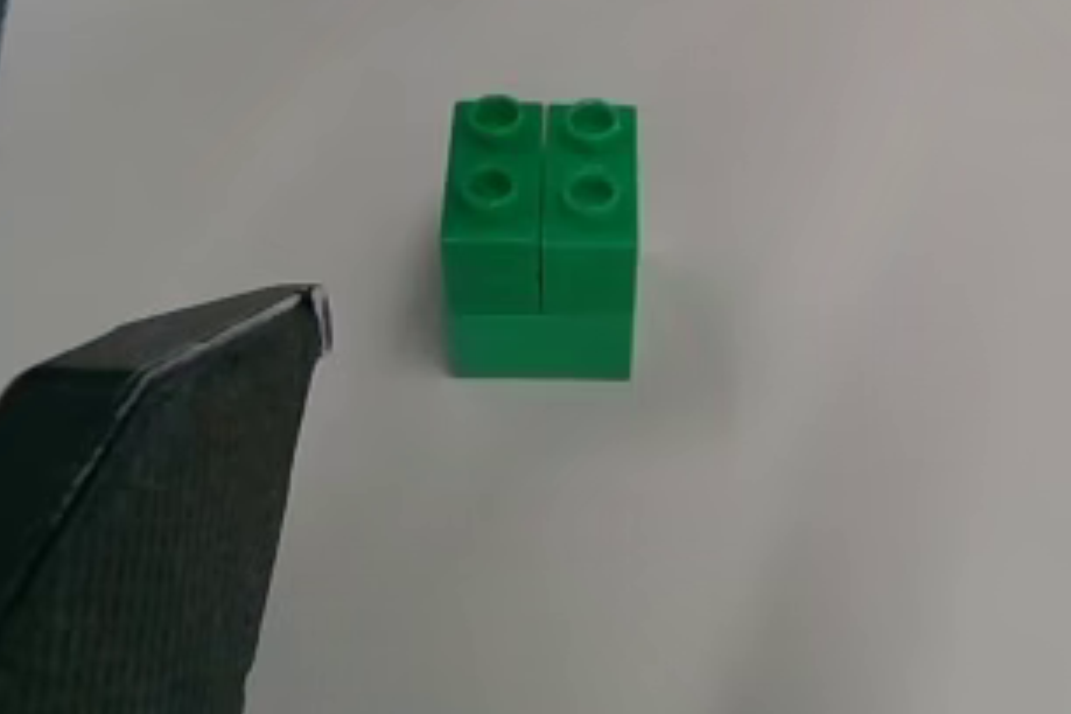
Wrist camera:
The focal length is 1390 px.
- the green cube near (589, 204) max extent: 3 centimetres
